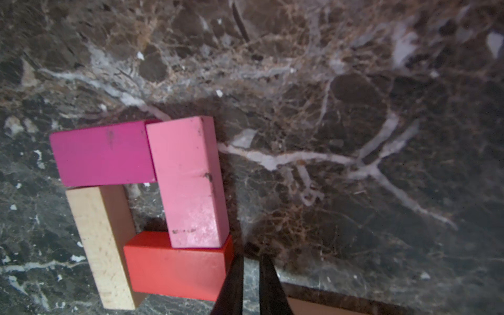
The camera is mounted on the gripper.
Side to side, the width of the pink block near (188, 183) is about 31 millimeters.
In real life, the pink block near (188, 183) is about 60 millimeters long.
The red block near (174, 267) and the pink block near (188, 183) are 46 millimeters apart.
In camera coordinates, the tan side block near (101, 245) has a depth of 104 millimeters.
